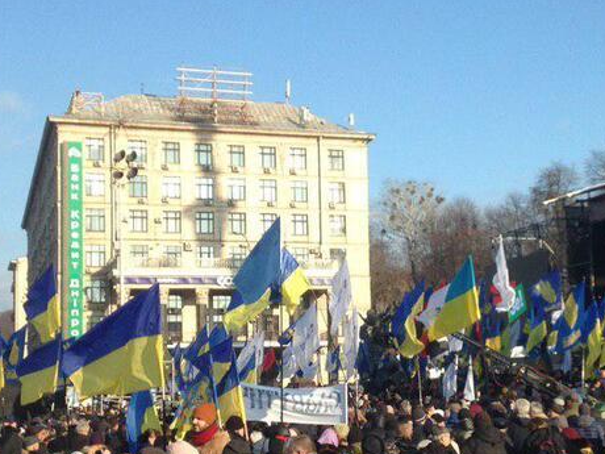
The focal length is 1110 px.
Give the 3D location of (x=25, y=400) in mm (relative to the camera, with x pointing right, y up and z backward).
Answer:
(-3523, -2221, -14332)

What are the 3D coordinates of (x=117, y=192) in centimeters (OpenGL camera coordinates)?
(-1109, 203, -6767)

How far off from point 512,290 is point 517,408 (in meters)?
17.8

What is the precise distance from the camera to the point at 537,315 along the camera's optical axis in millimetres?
30506

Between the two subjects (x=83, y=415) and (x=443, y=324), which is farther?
(x=83, y=415)

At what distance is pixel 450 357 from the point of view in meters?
27.0

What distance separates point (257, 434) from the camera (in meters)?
13.8

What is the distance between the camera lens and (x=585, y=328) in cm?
2745

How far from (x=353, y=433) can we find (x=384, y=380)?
71.8 ft

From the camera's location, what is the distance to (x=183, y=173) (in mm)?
70775

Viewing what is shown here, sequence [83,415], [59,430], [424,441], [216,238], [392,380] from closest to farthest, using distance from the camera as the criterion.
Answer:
[424,441] < [59,430] < [83,415] < [392,380] < [216,238]

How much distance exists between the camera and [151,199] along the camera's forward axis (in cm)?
6966

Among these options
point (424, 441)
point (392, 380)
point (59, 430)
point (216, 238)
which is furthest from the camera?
point (216, 238)

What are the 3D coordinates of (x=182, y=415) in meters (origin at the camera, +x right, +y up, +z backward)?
(-1.48, -2.33, -13.72)

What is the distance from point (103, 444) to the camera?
42.9 ft

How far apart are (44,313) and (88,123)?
5448cm

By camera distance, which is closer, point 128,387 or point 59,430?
point 128,387

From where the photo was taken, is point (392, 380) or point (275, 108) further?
point (275, 108)

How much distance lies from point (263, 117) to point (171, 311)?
15.7 m

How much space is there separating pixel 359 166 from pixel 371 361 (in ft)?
121

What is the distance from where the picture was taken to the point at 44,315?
16.7 metres

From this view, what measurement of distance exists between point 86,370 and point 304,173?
6002 cm

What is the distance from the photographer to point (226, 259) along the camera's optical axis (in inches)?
2760
